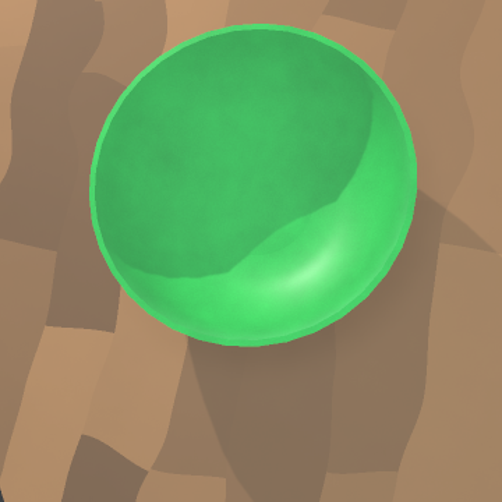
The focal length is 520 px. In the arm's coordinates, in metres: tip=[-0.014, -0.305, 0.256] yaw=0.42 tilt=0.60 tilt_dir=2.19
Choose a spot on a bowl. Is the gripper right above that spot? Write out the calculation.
Bowl: at (253, 184)
Spot straight below the gripper: (302, 386)
Gap right in the picture ≈ -0.025 m
Gap up in the picture ≈ 0.112 m
Picture right, in the arm's axes = (cos(yaw), sin(yaw)) = (cos(0.42), sin(0.42)) = (0.913, 0.408)
Picture up, in the arm's axes = (-sin(yaw), cos(yaw)) = (-0.408, 0.913)
Move = gap right × picture right + gap up × picture up = -0.025 × (0.913, 0.408) + 0.112 × (-0.408, 0.913) = (-0.069, 0.092) m
New position = tip + move = (-0.014, -0.305) + (-0.069, 0.092) = (-0.083, -0.213) m
Distance to move = √((-0.069)² + 0.092²) = 0.115 m
Lined up (within 0.02 m)? 0.115 ≥ 0.02, so no
